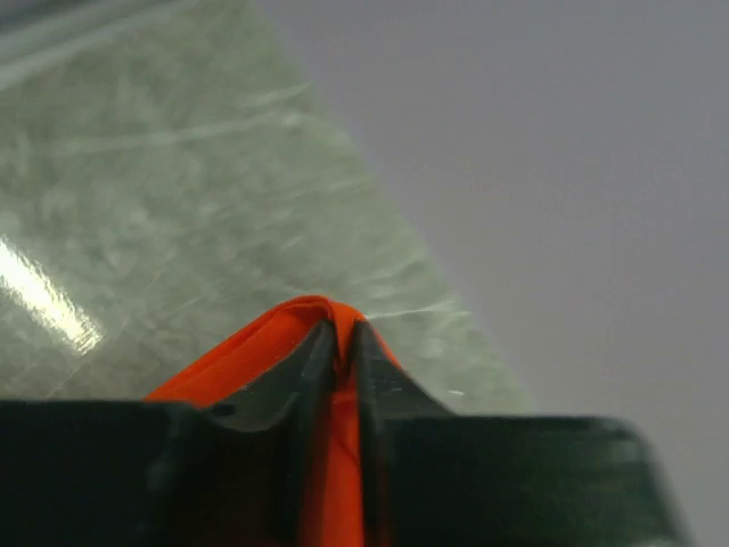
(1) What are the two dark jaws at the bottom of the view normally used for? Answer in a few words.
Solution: Gripping and holding things
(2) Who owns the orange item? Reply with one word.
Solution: Unknown
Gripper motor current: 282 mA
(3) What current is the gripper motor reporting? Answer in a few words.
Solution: 282 mA
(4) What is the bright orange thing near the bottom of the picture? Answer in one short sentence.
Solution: It looks like a piece of orange fabric.
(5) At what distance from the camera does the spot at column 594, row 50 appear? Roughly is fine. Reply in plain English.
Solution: From the viewpoint of this photo, the spot at column 594, row 50 is 0.31 m away.
